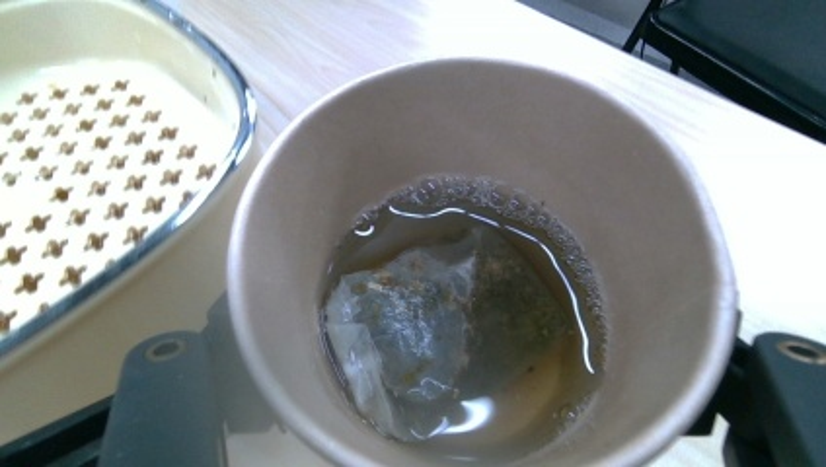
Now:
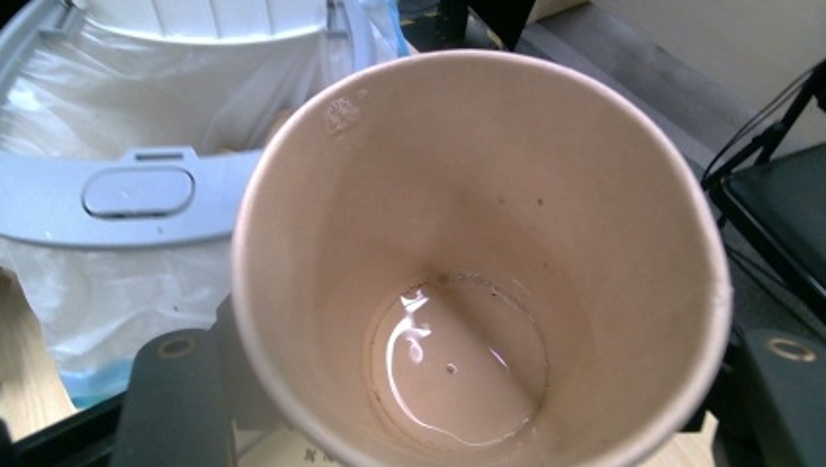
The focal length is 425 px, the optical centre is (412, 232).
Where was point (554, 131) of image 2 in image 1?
moved
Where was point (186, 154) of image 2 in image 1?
out of view
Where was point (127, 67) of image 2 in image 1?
out of view
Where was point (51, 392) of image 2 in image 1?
out of view
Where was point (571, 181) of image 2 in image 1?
moved
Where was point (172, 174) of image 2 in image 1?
out of view
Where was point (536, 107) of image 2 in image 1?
moved
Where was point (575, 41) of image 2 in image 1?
out of view
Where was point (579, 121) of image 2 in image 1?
moved
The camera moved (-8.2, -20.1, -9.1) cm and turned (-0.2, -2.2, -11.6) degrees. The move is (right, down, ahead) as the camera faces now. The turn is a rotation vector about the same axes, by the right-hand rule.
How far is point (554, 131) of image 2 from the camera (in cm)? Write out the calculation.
Match in image 1: it moved, so can't triangulate
Depth by eye ≈ 9.5 cm
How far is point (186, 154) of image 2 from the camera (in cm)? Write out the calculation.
Match in image 1: out of view, so can't triangulate
Depth by eye ≈ 17.3 cm
